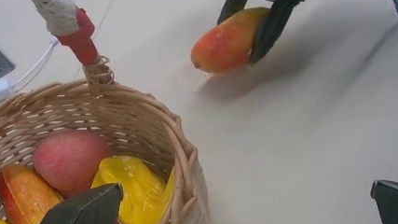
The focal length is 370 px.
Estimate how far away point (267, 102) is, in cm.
37.1
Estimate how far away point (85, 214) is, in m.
0.076
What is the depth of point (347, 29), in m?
0.418
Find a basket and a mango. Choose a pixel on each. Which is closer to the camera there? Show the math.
Basket: pixel (177, 221), depth: about 17.6 cm
Mango: pixel (222, 42), depth: about 35.8 cm
Compare the depths: 17.6 < 35.8
Closer to the camera: basket
